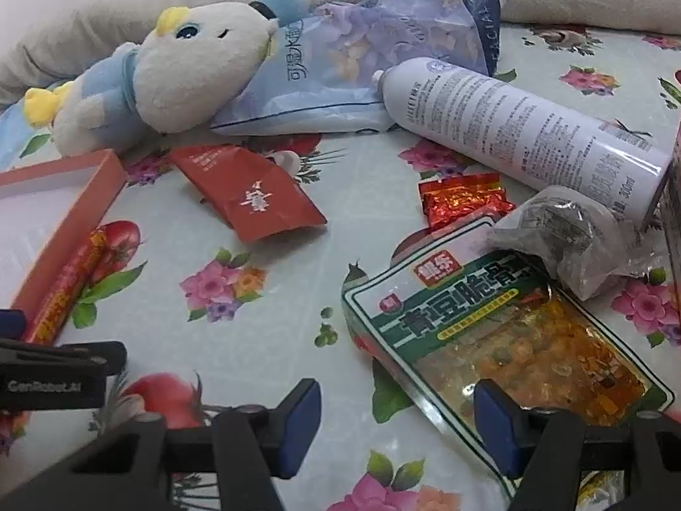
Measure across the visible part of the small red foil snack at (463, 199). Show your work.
True span ≈ 5.2 cm
Edge pixels: (422, 207), (505, 192)
Span in the image = √((505 − 422)² + (207 − 192)²) = 84 px
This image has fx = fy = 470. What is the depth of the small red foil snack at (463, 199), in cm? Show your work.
Distance = focal length × true span / span in the image = 470 × 5.2 / 84 = 29.1 cm
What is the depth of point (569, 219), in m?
0.220
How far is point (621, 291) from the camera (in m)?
0.241
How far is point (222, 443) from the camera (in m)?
0.078
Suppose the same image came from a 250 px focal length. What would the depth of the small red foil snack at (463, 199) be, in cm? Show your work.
Distance = focal length × true span / span in the image = 250 × 5.2 / 84 = 15.5 cm
